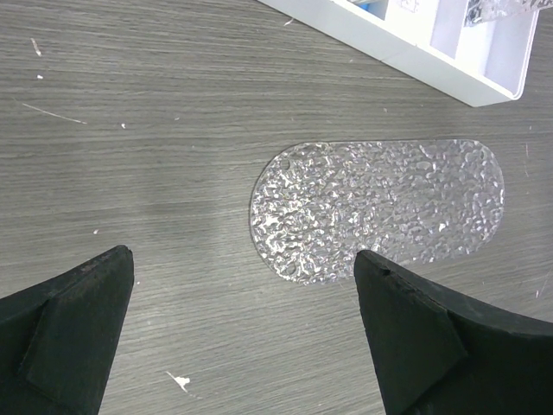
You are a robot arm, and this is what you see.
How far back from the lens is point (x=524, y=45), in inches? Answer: 14.4 inches.
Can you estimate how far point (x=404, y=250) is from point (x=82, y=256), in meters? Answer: 0.279 meters.
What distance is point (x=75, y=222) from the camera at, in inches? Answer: 9.1 inches.
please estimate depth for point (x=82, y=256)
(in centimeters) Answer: 23.6 centimeters.
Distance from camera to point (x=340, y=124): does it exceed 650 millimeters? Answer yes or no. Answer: No.
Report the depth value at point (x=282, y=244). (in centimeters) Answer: 30.2 centimeters.
